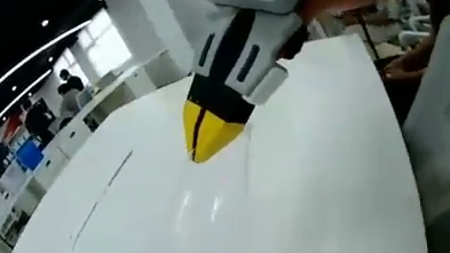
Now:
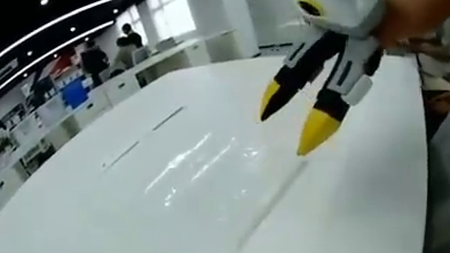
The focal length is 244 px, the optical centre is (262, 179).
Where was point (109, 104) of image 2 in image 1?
[66, 157]
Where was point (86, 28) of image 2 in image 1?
[26, 83]
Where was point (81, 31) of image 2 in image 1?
[23, 87]
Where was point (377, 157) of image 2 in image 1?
[351, 163]
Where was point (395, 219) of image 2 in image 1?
[391, 234]
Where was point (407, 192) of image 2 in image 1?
[395, 198]
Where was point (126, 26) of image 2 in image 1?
[64, 72]
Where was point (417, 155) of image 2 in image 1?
[394, 147]
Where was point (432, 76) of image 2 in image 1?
[378, 43]
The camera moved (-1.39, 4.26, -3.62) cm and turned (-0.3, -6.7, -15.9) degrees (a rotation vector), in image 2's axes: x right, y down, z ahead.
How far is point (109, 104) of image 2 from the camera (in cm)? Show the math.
Same point in image 1: (66, 157)
Lens distortion: too large to triangulate
Depth ≈ 207.0 cm
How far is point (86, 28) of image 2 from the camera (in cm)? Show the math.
Same point in image 1: (26, 83)
Lens distortion: too large to triangulate
Depth ≈ 445.5 cm
